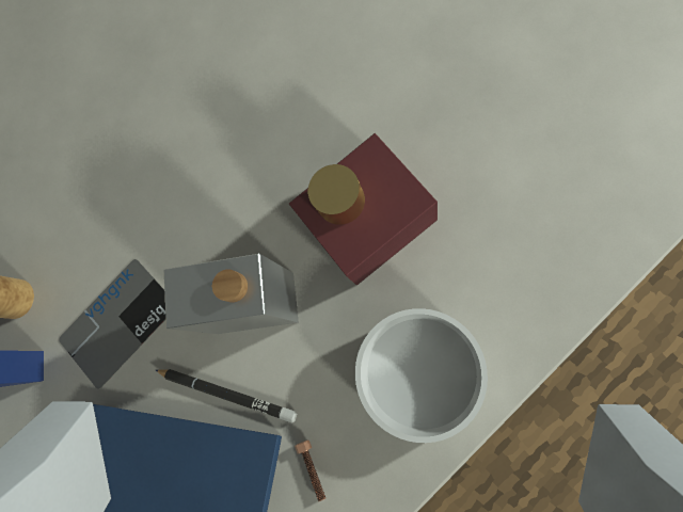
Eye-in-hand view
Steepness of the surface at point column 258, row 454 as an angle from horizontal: 12 deg
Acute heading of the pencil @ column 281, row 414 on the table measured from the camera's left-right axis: 16 deg
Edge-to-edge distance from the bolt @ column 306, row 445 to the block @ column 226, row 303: 7.8 centimeters
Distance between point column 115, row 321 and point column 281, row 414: 14.8 centimeters
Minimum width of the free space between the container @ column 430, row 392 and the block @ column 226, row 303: 5.2 centimeters
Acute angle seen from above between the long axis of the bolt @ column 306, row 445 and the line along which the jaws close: 67 deg
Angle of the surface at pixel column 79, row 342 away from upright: 90 deg
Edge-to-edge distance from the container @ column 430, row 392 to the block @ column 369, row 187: 3.4 centimeters
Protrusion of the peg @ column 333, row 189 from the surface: 2.4 centimeters
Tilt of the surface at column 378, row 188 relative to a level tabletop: 0 deg
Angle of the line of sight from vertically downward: 15 deg
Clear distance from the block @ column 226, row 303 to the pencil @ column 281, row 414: 3.3 centimeters
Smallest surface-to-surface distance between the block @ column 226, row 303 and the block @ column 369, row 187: 3.0 centimeters
